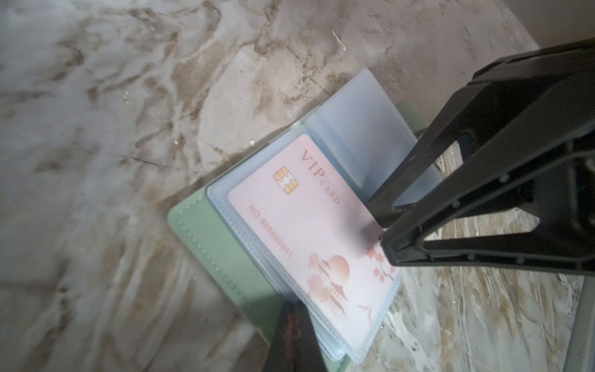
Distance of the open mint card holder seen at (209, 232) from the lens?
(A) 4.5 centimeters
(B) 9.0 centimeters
B
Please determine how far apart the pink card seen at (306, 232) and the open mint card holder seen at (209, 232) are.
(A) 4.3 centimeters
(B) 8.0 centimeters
A
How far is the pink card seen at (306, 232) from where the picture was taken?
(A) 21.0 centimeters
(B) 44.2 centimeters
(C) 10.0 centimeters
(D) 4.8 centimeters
C
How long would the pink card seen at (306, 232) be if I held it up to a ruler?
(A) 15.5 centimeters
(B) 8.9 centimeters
B
